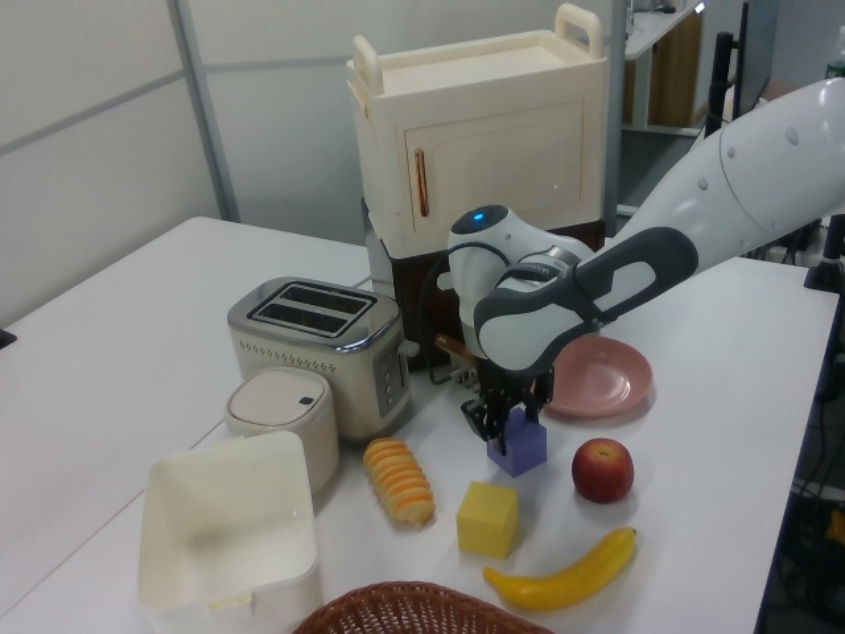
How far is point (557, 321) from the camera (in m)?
0.784
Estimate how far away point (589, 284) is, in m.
0.750
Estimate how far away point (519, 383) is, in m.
1.008
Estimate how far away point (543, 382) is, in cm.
108.1
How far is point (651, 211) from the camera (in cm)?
71.7
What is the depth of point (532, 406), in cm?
107.1
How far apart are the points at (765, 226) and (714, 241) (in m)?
0.042
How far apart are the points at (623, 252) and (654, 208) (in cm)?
4.8
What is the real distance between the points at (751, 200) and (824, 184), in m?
0.055
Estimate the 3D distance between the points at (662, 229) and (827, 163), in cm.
13.8
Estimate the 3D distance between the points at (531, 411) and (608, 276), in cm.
39.9
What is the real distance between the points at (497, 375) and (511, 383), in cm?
2.2
